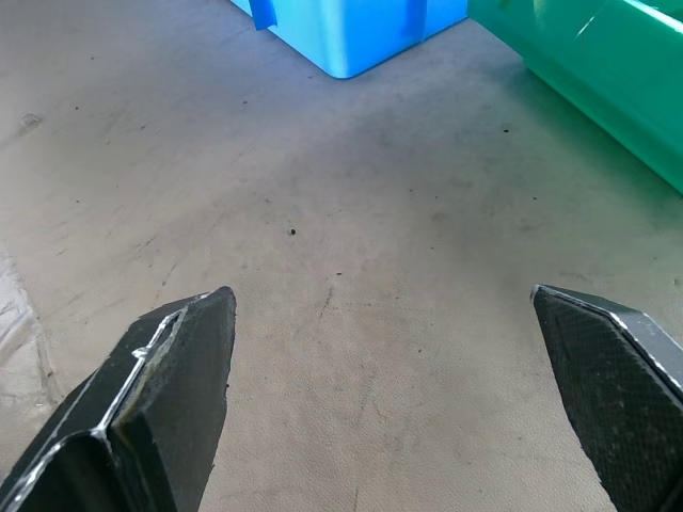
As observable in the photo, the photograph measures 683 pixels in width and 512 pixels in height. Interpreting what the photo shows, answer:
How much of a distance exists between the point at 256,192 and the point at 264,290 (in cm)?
4.4

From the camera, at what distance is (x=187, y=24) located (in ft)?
0.79

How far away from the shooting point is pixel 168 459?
64 millimetres

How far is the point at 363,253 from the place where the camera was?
0.15 metres

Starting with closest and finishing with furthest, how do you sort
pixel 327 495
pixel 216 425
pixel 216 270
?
pixel 216 425 → pixel 327 495 → pixel 216 270

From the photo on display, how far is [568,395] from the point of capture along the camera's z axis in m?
0.08

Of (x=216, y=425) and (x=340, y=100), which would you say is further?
(x=340, y=100)

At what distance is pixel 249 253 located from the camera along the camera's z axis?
0.15 meters

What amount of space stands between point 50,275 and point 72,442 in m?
0.12

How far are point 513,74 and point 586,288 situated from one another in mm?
111

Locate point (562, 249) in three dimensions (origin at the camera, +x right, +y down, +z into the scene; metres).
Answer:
(0.077, -0.003, 0.143)

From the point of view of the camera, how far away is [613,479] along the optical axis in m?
0.07

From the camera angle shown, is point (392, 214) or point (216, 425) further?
point (392, 214)

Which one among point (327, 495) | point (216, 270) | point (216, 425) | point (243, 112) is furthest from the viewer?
point (243, 112)

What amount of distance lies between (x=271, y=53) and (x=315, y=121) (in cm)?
5.8

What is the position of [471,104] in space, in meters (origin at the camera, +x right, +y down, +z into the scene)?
(0.059, -0.067, 0.184)

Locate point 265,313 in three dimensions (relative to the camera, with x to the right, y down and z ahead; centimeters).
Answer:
(-2.3, 1.8, 14.2)

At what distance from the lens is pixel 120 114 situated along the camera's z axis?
199 millimetres

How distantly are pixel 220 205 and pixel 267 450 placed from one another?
0.09 m

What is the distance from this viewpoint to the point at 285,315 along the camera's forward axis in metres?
0.14

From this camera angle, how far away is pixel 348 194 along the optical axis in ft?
0.54

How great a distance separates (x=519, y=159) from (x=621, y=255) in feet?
0.17

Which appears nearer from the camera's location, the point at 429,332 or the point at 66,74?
the point at 429,332
